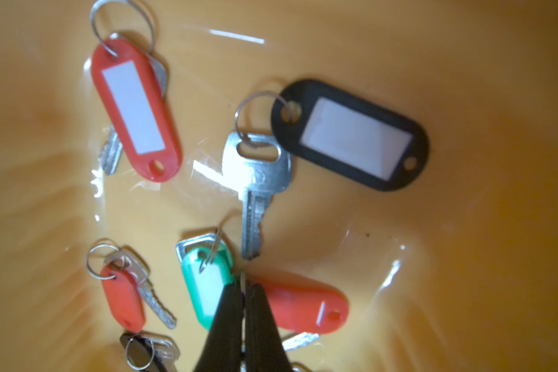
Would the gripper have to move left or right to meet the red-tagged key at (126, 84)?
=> Left.
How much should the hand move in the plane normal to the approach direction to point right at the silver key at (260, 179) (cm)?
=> Right: 0.4 cm; up: 4.5 cm.
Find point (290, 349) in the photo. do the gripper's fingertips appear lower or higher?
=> Higher.
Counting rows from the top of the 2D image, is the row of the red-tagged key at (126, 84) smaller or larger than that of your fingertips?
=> Smaller.
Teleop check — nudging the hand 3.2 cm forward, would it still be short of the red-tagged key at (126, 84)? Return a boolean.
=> False
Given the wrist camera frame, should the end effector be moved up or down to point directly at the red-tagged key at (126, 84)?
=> Up.
